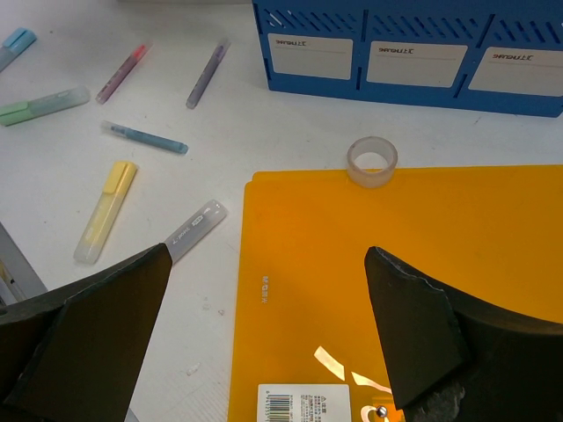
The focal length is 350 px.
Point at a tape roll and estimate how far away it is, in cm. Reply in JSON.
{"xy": [372, 144], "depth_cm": 35.6}
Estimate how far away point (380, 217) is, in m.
0.331
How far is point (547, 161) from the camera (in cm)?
33.8
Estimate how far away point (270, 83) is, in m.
0.410
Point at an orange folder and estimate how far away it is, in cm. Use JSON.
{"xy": [464, 224], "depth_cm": 31.8}
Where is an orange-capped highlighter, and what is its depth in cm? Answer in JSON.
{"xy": [124, 170], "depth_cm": 37.7}
